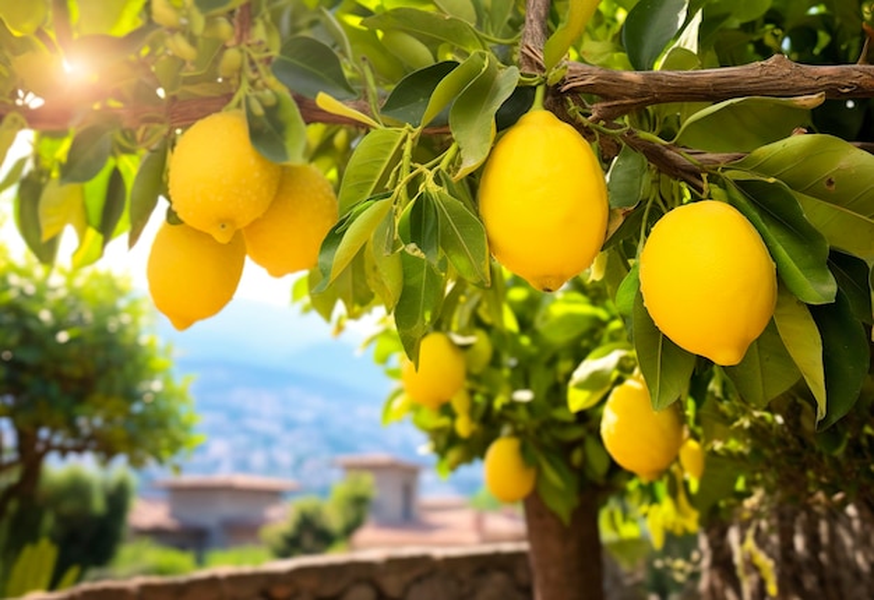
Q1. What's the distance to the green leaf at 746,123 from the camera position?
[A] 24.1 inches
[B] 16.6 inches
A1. A

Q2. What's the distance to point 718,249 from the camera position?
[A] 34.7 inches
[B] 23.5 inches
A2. B

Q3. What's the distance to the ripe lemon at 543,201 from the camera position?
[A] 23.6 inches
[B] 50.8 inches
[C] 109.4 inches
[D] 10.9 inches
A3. A

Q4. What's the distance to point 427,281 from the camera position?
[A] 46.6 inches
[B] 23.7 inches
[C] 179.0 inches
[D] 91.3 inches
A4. B

